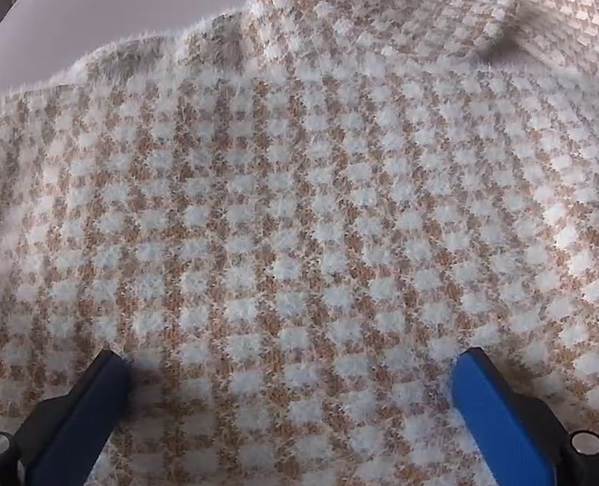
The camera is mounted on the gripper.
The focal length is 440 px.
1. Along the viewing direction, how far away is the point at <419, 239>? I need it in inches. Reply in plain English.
Looking through the camera, the point at <419, 239> is about 5.3in away.
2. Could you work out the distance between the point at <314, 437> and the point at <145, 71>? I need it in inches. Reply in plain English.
Straight-line distance, the point at <314, 437> to the point at <145, 71>: 6.3in.
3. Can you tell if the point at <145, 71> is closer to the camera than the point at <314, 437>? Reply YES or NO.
NO
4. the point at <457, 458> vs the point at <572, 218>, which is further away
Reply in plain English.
Measured from the camera, the farther of the point at <457, 458> and the point at <572, 218> is the point at <572, 218>.
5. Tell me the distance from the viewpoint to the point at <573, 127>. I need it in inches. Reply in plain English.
The estimated depth of the point at <573, 127> from the camera is 5.8in.
